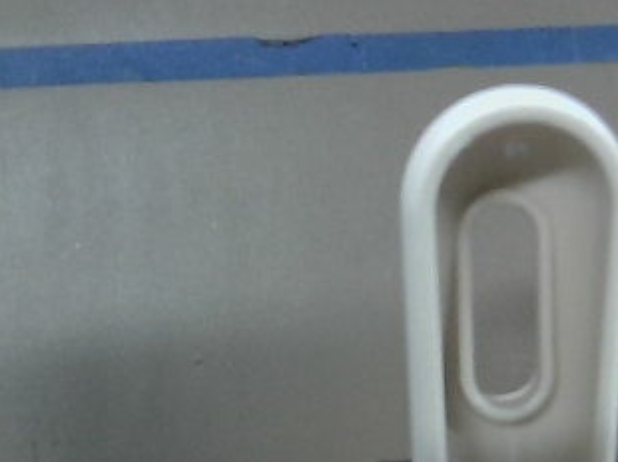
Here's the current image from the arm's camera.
(1) Point (529, 441) or point (82, 186), which one's closer? Reply in plain English.
Solution: point (529, 441)
(2) How far away from the viewer does point (36, 112) sit? Answer in millimetres. Reply in plain English.
Solution: That's 236 millimeters.
(3) How far back from the lens is point (106, 40)? Answer in millimetres. Reply in plain English.
Solution: I'd say 237 millimeters.
